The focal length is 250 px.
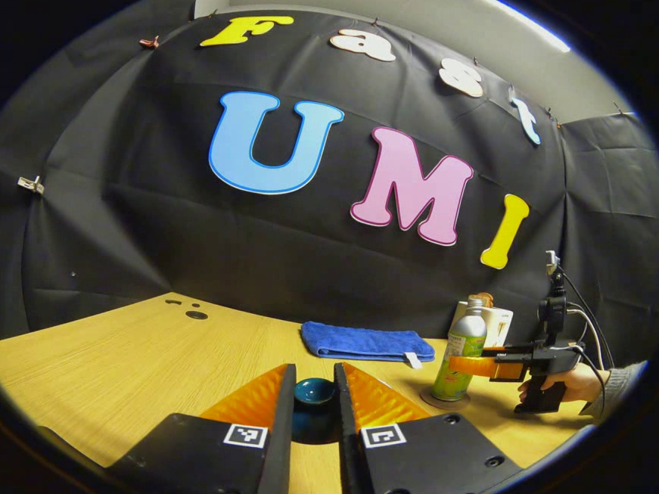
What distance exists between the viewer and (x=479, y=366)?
0.25 m

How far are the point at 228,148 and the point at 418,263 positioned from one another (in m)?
0.64

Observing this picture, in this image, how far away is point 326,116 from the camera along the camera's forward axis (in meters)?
0.59

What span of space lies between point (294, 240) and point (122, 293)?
1.792 ft

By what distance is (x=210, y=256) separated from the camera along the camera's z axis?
59.1cm

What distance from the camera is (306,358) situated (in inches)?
16.51

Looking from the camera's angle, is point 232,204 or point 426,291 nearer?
point 232,204

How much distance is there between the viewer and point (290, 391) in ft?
0.32

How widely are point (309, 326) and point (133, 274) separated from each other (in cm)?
52.1

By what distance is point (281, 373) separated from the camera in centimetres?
11.7

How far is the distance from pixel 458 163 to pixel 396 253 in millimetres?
413

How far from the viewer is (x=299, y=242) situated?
62.5cm

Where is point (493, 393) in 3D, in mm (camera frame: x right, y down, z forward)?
(332, 323, 310)

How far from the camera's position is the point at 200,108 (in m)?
0.50

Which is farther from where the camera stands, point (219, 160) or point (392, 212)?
point (392, 212)

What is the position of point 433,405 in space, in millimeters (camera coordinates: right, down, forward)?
(165, 276, 276)

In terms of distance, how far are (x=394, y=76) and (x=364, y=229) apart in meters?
0.66

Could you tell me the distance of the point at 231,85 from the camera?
508mm

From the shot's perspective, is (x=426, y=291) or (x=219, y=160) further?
(x=426, y=291)

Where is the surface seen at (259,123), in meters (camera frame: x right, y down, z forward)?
(-0.179, -0.370, 0.549)

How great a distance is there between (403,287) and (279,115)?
654 mm
